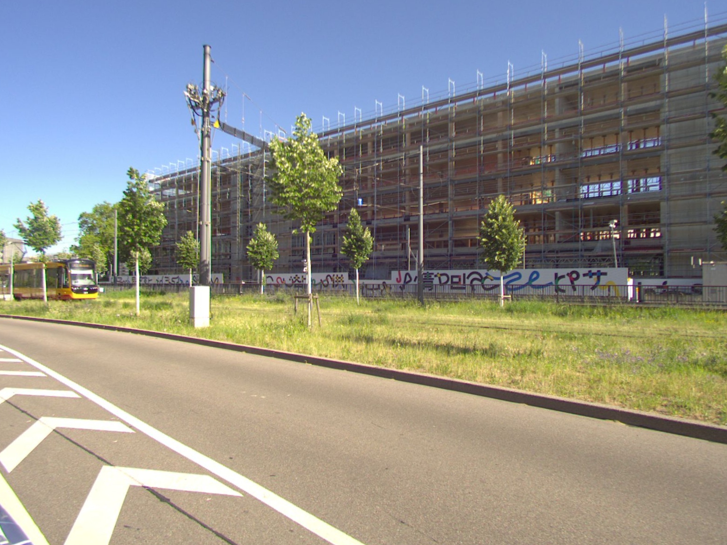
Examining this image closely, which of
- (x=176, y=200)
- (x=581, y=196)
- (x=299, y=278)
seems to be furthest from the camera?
(x=176, y=200)

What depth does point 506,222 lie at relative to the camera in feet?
82.1

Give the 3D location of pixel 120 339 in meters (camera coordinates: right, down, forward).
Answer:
(-6.38, 1.72, 11.99)

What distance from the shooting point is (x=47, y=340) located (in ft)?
39.7

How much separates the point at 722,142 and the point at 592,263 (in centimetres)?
3545

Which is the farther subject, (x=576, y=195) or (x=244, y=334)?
(x=576, y=195)

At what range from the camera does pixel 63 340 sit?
11964 millimetres

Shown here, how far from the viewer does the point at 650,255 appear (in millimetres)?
38389

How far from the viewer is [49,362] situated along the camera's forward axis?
28.2 ft

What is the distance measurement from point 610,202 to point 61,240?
40036mm

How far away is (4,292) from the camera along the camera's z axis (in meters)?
43.3

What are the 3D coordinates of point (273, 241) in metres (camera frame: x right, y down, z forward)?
(-7.45, -2.48, 37.74)

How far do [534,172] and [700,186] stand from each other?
42.5 feet

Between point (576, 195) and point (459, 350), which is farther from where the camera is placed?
point (576, 195)

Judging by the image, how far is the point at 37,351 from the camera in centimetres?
998

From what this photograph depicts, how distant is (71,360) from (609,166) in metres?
41.1

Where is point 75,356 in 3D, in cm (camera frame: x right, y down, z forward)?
(-587, 167, 927)

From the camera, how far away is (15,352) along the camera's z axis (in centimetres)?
991

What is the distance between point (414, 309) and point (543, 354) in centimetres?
1720

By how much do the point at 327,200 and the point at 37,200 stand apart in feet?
68.0

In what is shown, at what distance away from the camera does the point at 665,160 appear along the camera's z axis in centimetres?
3815

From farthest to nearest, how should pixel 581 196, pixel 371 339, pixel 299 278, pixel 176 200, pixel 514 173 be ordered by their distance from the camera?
pixel 176 200 > pixel 299 278 > pixel 514 173 > pixel 581 196 > pixel 371 339

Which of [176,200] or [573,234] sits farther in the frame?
[176,200]
